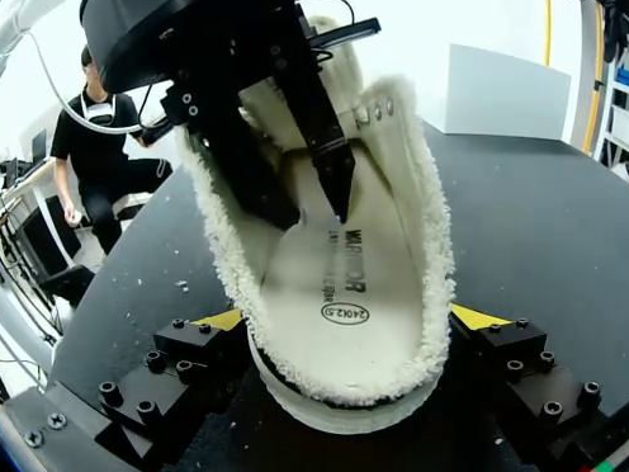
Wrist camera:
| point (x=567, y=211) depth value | 6 in |
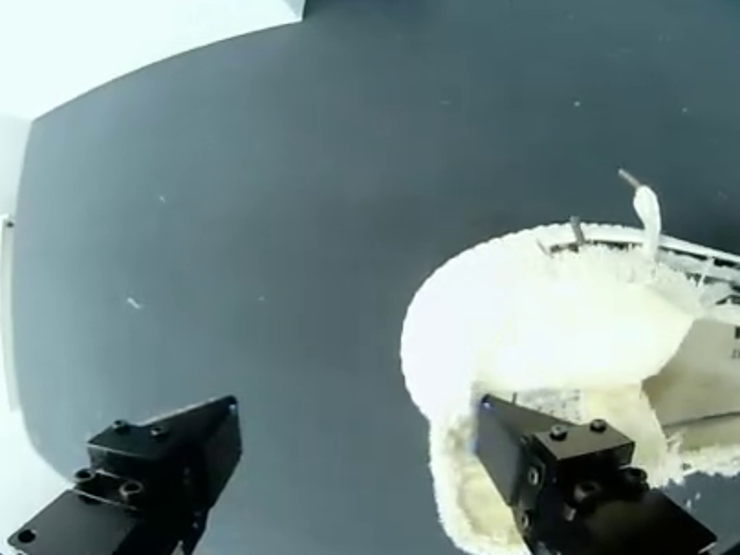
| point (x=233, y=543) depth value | 9 in |
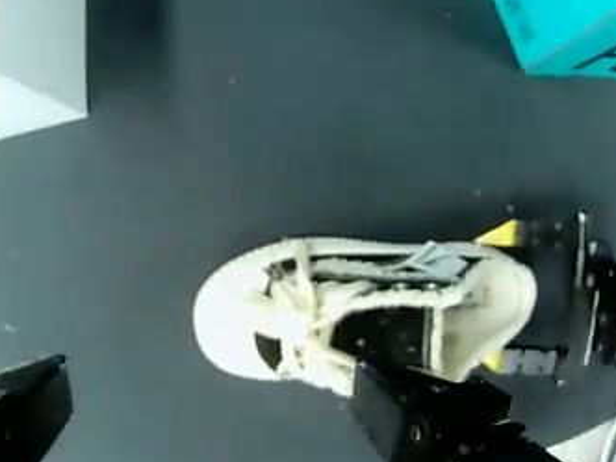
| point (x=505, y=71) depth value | 12 in |
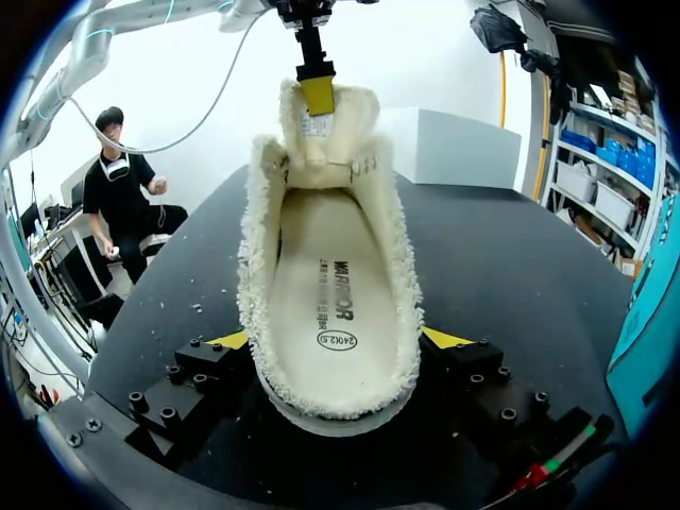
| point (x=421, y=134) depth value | 13 in |
